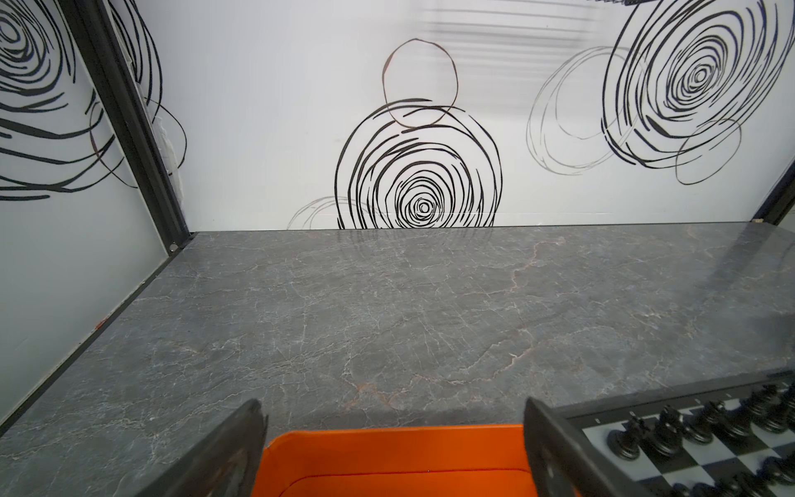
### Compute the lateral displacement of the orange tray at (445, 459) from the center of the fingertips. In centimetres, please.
3.3 to the right

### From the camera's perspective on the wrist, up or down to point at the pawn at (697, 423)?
down

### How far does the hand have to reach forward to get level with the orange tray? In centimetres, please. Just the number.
4.0

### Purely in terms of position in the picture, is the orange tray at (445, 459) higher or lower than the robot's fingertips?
lower

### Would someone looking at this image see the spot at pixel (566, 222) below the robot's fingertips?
no

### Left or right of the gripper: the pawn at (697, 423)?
right

